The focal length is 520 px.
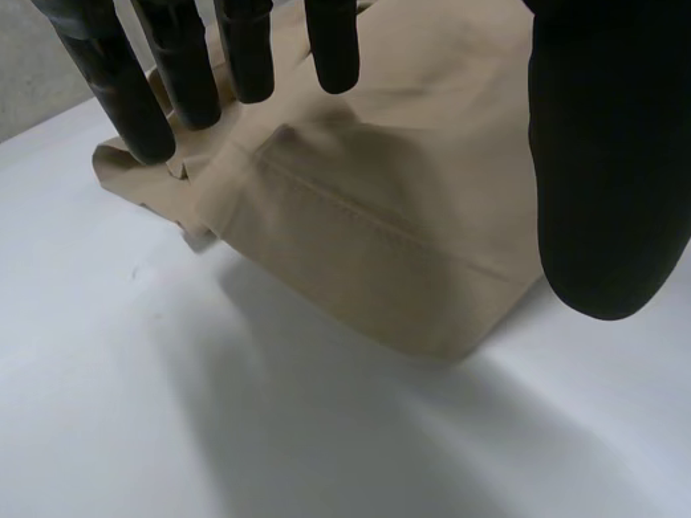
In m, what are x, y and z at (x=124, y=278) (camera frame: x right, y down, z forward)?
(-0.117, 0.010, 0.274)

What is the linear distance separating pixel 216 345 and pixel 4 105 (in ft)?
2.041

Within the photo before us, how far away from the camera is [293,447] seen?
169 mm

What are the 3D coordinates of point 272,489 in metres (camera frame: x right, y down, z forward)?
(-0.022, 0.069, 0.158)

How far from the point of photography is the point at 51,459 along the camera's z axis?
19.4cm

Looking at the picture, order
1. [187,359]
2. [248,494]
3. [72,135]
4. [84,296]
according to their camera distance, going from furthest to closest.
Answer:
1. [72,135]
2. [84,296]
3. [187,359]
4. [248,494]

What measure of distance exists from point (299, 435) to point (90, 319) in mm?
142

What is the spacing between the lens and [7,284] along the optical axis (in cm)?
31.8

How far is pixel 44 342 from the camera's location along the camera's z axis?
25.5cm

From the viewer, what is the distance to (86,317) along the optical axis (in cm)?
25.8

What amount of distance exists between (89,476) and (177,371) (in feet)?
0.153

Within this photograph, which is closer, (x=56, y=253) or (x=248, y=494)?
(x=248, y=494)

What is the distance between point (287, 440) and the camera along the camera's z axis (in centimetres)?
17.2

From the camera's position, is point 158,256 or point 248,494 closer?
point 248,494

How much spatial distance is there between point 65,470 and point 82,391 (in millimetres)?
38

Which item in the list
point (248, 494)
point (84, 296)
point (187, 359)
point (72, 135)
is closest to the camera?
point (248, 494)

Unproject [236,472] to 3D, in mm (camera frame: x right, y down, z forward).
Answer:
(-35, 68, 166)

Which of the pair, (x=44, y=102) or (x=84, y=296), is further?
(x=44, y=102)

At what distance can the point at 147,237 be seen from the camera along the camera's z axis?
0.298 meters

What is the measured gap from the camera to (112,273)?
28.2 centimetres

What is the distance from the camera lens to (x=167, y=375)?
0.209 metres

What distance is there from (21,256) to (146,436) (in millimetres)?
220

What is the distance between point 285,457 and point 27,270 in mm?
246
